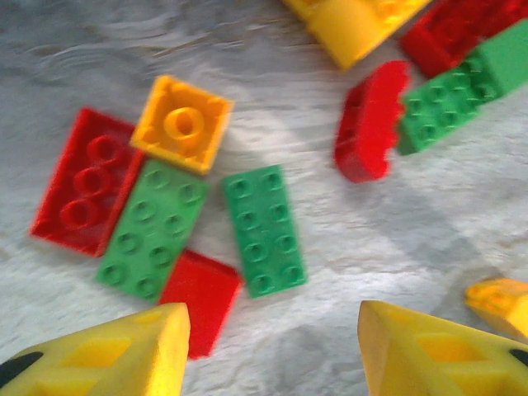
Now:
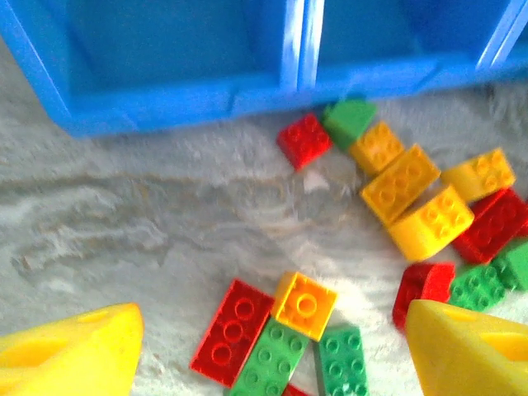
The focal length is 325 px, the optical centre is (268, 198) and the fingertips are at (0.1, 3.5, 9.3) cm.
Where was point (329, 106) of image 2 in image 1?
out of view
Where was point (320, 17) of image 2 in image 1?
out of view
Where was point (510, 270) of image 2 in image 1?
[488, 72]
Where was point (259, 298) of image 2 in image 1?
[126, 133]
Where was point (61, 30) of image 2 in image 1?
out of view
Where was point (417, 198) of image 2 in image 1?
out of view
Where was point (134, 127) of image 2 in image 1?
out of view
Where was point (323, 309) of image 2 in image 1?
[212, 126]
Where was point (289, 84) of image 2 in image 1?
out of view
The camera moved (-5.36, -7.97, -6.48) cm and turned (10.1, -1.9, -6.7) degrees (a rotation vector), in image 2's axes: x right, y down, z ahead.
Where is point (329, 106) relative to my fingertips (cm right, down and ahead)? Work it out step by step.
In image 1: out of view, so can't triangulate
Depth ≈ 24.9 cm
Right of the camera = (x − centre x) × depth ÷ focal length = (329 − 268) × 24.9 ÷ 325 = 4.7 cm
Down from the camera = (y − centre y) × depth ÷ focal length = (106 − 198) × 24.9 ÷ 325 = -7.0 cm
Offset = (right, down, depth) − fingertips = (4.7, -7.0, 24.9) − (0.1, 3.5, 9.3) = (4.6, -10.5, 15.6) cm
Between the fingers? no
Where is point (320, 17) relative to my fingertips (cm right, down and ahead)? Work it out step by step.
In image 1: out of view, so can't triangulate
Depth ≈ 18.3 cm
Right of the camera = (x − centre x) × depth ÷ focal length = (320 − 268) × 18.3 ÷ 325 = 2.9 cm
Down from the camera = (y − centre y) × depth ÷ focal length = (17 − 198) × 18.3 ÷ 325 = -10.2 cm
Offset = (right, down, depth) − fingertips = (2.9, -10.2, 18.3) − (0.1, 3.5, 9.3) = (2.8, -13.7, 9.0) cm
Between the fingers? no
